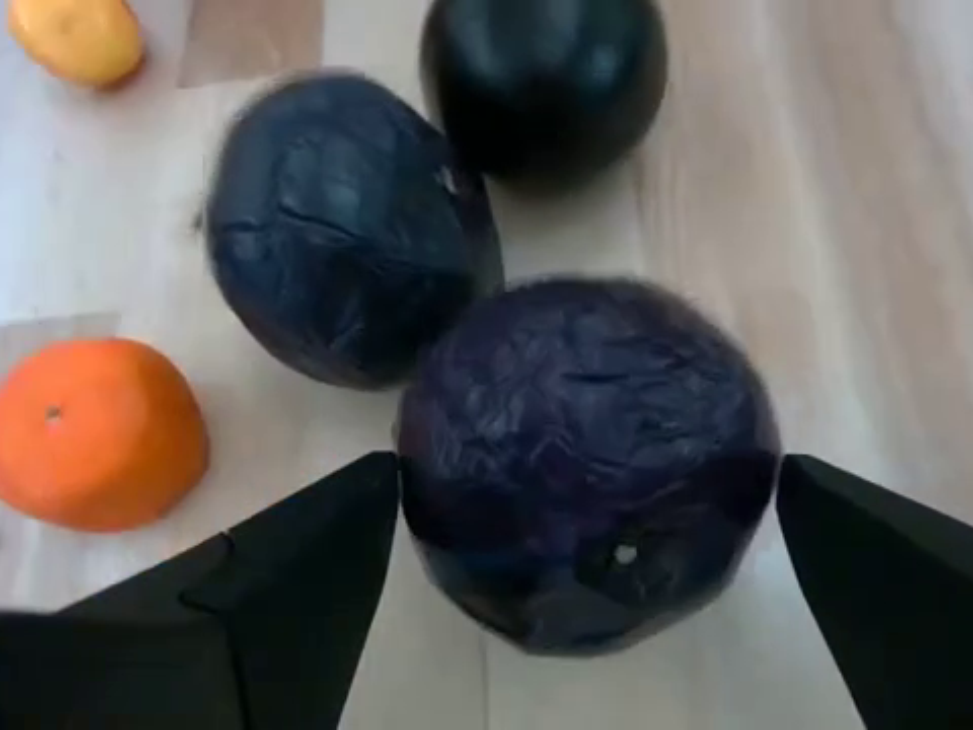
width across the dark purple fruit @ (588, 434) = 2.3 in
